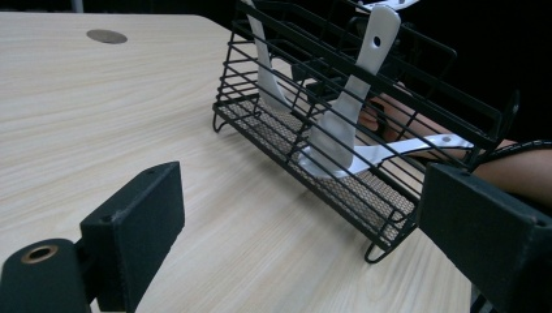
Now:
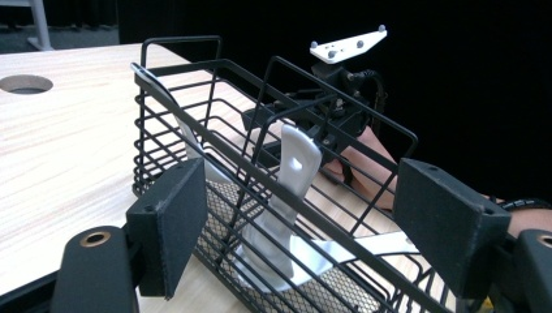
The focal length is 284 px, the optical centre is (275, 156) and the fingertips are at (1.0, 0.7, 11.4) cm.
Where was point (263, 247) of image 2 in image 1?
[335, 129]
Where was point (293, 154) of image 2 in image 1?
[376, 32]
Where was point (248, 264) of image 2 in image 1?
[313, 157]
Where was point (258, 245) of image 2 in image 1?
[330, 130]
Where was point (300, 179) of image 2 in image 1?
[377, 58]
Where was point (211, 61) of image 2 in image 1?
[283, 3]
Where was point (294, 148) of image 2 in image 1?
[379, 25]
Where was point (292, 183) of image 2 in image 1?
[369, 63]
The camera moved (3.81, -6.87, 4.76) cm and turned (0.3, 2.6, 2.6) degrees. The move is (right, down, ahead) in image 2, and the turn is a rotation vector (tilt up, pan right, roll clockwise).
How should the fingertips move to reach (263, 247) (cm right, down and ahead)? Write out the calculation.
Match in image 1: (335, 129)
Lens distortion: small
Without the rotation = (335, 129) rotated by (-0.3, -2.6, -2.6) degrees = (320, 128)
Parallax in y = 128 − 247 = -119 px
Pixels from centre = 128 − 156 = -28 px
Depth = (focal length × move down − pixels from centre × move ahead) ÷ parallax = (284 × (-6.87) − (-28) × 4.76) ÷ (-119) = (-1951.08 − (-133.28)) ÷ (-119) = -1817.8 ÷ (-119) = 15.3 cm
Right of the camera = (x − centre x) × depth ÷ focal length = (263 − 275) × 15.3 ÷ 284 = -0.6 cm
Down from the camera = (y − centre y) × depth ÷ focal length = (247 − 156) × 15.3 ÷ 284 = 4.9 cm
Offset = (right, down, depth) − fingertips = (-0.6, 4.9, 15.3) − (1.0, 0.7, 11.4) = (-1.6, 4.2, 3.9) cm
If I closed now, would that point be between the fingertips? no
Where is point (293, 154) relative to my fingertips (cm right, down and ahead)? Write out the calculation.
Match in image 1: (376, 32)
Lens distortion: small
Without the rotation = (376, 32) rotated by (-0.3, -2.6, -2.6) degrees = (356, 31)
Parallax in y = 31 − 154 = -123 px
Pixels from centre = 31 − 156 = -125 px
Depth = (focal length × move down − pixels from centre × move ahead) ÷ parallax = (284 × (-6.87) − (-125) × 4.76) ÷ (-123) = (-1951.08 − (-595)) ÷ (-123) = -1356.08 ÷ (-123) = 11.0 cm
Right of the camera = (x − centre x) × depth ÷ focal length = (293 − 275) × 11.0 ÷ 284 = 0.7 cm
Down from the camera = (y − centre y) × depth ÷ focal length = (154 − 156) × 11.0 ÷ 284 = -0.1 cm
Offset = (right, down, depth) − fingertips = (0.7, -0.1, 11.0) − (1.0, 0.7, 11.4) = (-0.3, -0.8, -0.4) cm
If I closed now, would that point be between the fingertips? yes
